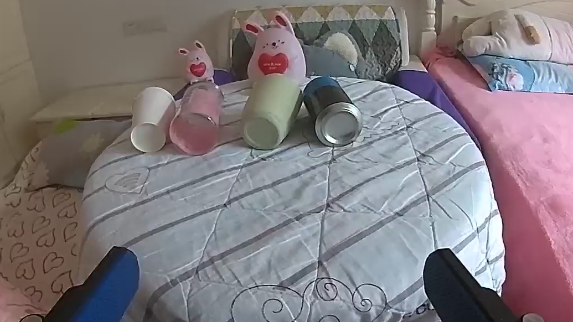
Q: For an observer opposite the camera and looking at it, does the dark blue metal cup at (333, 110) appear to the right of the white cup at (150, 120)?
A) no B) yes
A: A
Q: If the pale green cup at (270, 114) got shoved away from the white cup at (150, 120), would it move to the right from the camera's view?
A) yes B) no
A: A
